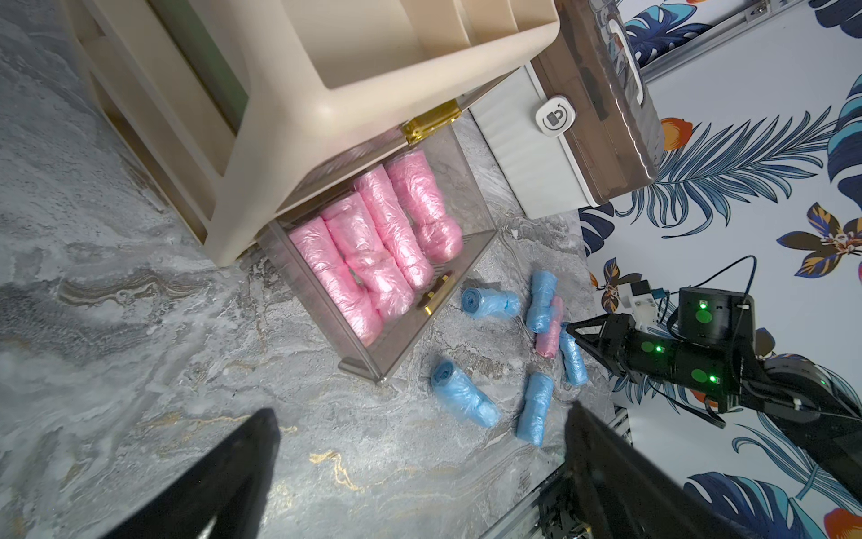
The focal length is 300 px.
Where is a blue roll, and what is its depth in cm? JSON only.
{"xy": [465, 401], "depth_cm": 38.2}
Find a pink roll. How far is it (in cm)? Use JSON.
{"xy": [312, 240], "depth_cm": 21.7}
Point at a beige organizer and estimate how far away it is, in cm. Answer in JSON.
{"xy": [256, 99], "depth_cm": 8.5}
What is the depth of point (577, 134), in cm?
46.7
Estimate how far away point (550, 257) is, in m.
0.645
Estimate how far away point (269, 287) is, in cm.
29.7
